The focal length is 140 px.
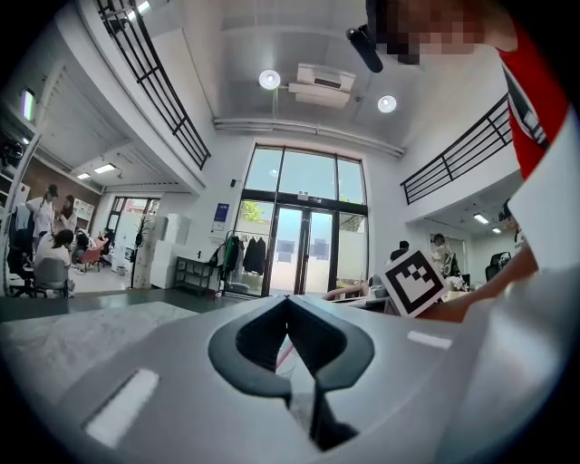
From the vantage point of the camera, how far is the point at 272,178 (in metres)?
3.76

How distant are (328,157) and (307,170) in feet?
3.17

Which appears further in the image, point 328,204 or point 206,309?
point 328,204

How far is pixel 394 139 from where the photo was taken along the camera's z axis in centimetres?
357.3

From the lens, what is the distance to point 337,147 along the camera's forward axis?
382.5 centimetres

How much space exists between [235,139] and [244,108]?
1.35m

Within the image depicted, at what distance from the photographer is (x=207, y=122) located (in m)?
3.01

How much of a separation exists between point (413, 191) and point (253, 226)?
4874 mm

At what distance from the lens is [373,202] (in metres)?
3.50

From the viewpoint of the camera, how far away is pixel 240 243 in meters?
2.85

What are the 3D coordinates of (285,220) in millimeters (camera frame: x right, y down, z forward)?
(-80, -252, 3517)

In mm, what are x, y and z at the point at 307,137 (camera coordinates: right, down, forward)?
(623, -2963, 3834)

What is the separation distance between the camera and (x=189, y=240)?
2912 mm

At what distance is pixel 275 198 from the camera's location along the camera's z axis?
3.56 metres

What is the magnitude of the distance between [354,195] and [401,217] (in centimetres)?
159.7

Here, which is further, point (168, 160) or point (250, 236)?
point (250, 236)

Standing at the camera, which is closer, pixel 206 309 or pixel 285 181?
pixel 206 309
